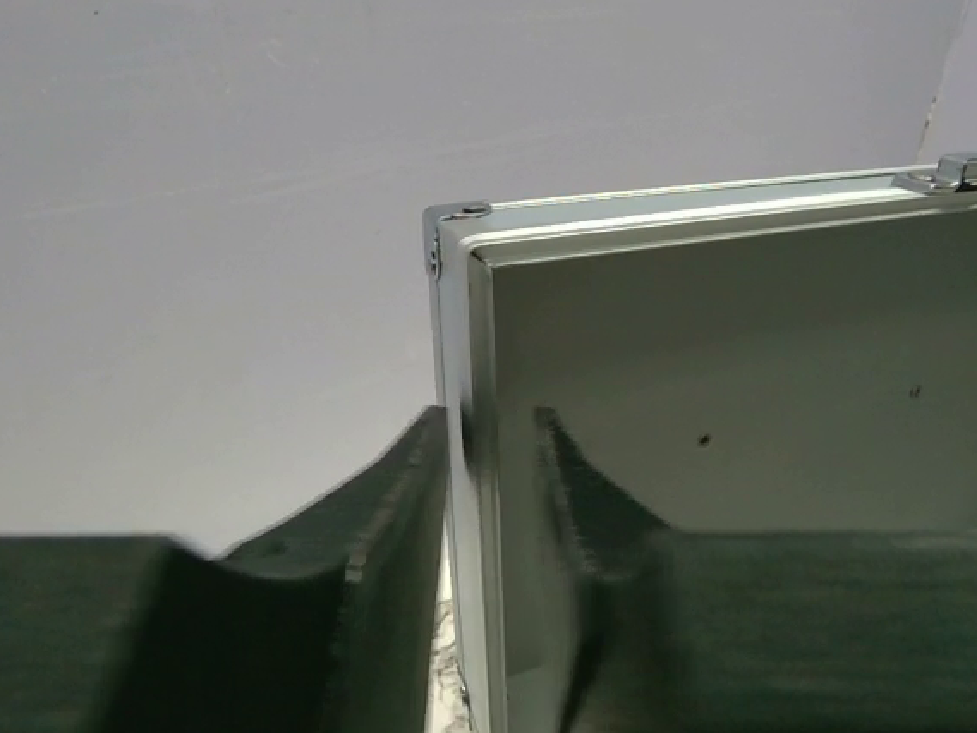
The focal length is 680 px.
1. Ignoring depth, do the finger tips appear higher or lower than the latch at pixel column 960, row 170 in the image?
lower
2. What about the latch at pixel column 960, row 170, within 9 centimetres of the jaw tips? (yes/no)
no
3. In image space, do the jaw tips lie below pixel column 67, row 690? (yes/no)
no
